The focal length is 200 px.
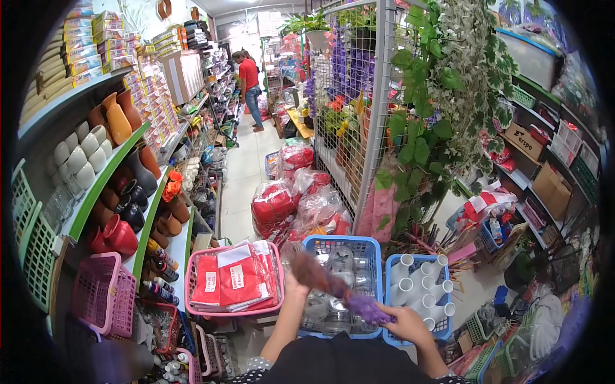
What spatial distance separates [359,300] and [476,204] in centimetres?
173.7

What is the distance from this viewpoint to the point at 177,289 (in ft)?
2.694

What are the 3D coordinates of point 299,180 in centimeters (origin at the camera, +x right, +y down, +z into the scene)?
(-8.3, -6.8, 134.2)

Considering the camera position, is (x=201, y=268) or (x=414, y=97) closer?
(x=414, y=97)

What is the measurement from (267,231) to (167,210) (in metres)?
0.786

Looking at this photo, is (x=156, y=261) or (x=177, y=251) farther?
(x=177, y=251)

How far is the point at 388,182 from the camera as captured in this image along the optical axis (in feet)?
2.469

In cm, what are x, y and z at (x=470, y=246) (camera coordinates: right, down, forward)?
(101.0, 35.7, 90.3)

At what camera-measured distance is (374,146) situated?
28.93 inches

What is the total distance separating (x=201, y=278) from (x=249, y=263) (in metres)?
0.268

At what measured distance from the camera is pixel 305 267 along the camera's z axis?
17.84 inches

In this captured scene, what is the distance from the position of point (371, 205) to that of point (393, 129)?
401mm

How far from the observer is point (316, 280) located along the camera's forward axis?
1.461ft

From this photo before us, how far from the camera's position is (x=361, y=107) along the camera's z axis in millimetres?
761

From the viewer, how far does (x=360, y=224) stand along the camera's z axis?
3.362 ft

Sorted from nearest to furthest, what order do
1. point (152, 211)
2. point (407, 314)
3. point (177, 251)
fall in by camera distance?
1. point (407, 314)
2. point (152, 211)
3. point (177, 251)

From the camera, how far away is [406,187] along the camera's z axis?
0.795 meters

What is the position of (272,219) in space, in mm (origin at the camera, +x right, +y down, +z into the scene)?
(-294, 218, 1439)

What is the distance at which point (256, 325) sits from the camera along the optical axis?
3.761 ft

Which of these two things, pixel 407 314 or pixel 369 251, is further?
pixel 369 251

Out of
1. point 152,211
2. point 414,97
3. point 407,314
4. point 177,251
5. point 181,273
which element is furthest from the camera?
point 177,251

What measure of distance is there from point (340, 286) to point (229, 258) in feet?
1.783

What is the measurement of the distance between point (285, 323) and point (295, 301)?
0.062 meters
